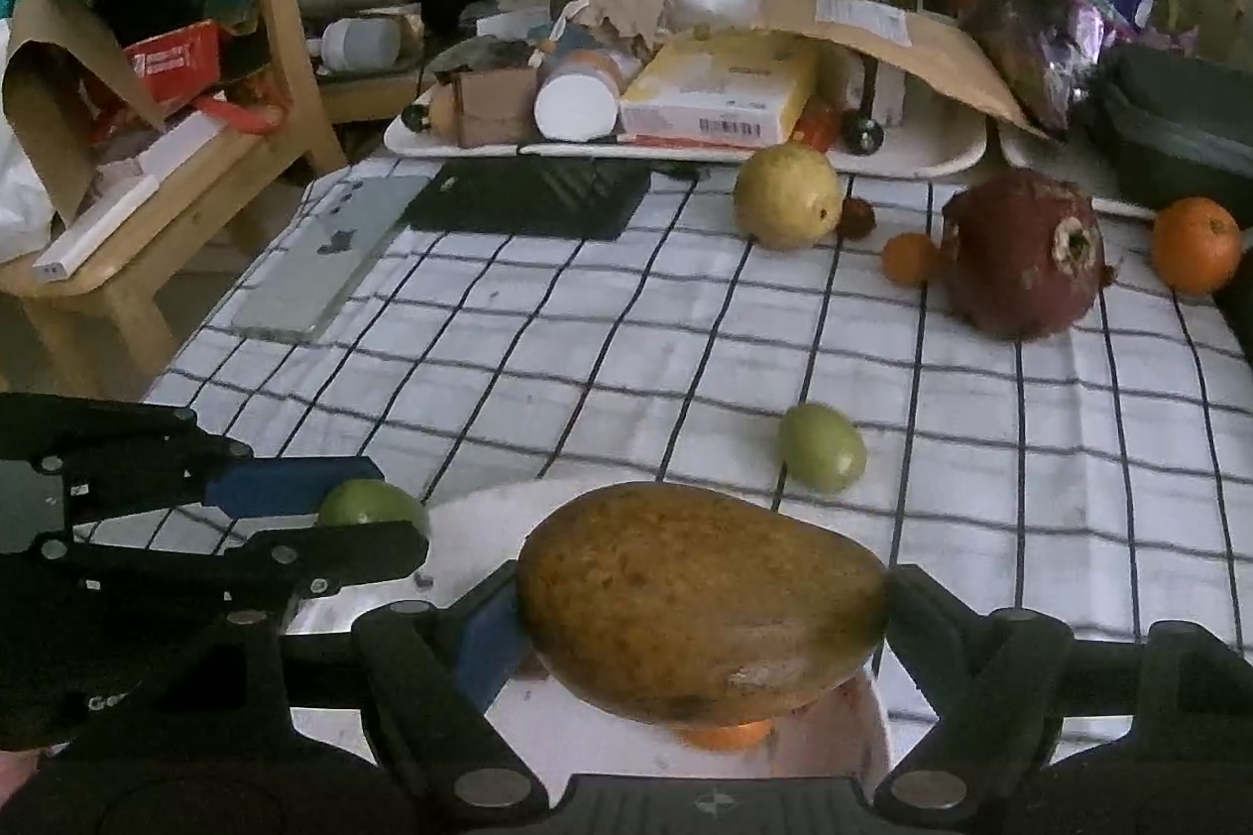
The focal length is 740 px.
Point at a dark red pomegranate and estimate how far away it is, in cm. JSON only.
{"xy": [1021, 263], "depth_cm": 28.0}
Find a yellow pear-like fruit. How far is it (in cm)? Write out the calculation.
Position in the image: (788, 193)
Endpoints: (733, 204), (841, 189)
Span in the image = √((841 − 733)² + (204 − 189)²) = 109 px
True span ≈ 5.4 cm
Distance from the camera = focal length × true span ÷ span in the image = 740 × 5.4 ÷ 109 = 36.7 cm
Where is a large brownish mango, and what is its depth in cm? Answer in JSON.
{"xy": [704, 600], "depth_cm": 11.1}
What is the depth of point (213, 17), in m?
0.657
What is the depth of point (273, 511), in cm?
19.0
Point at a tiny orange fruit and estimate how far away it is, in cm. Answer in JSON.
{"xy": [912, 258], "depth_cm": 34.0}
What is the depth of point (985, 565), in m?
0.244
